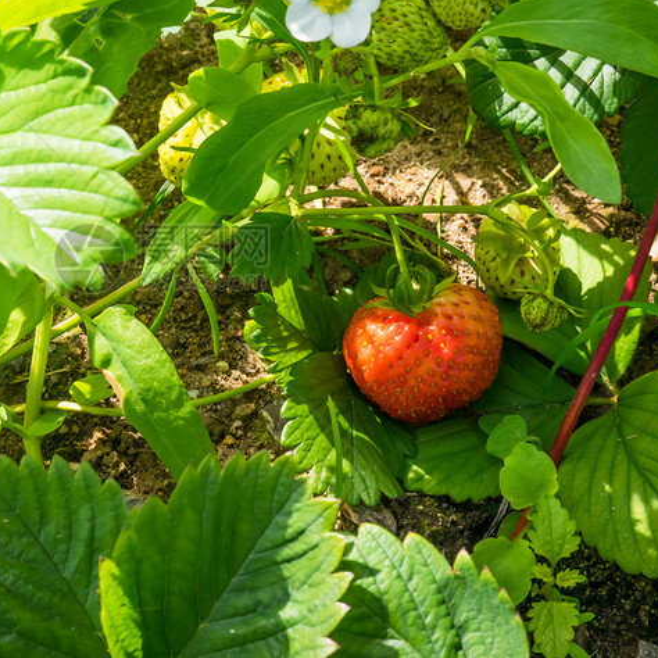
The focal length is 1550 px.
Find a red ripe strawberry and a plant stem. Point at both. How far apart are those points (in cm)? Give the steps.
Red ripe strawberry: pixel (425, 353), depth ~ 33.8 cm
Plant stem: pixel (633, 271), depth ~ 35.3 cm
Gap across the image ~ 5.3 cm
Depth gap = 35.3 - 33.8 = 1.5 cm
Straight-line distance = sqrt(gap across the image**2 + depth gap**2) = sqrt(5.3**2 + 1.5**2) = 5.5 cm
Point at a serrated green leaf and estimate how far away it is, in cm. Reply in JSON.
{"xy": [10, 158], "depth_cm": 28.4}
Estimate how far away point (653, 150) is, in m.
0.365
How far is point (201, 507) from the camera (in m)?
0.305
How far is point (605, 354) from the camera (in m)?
0.349
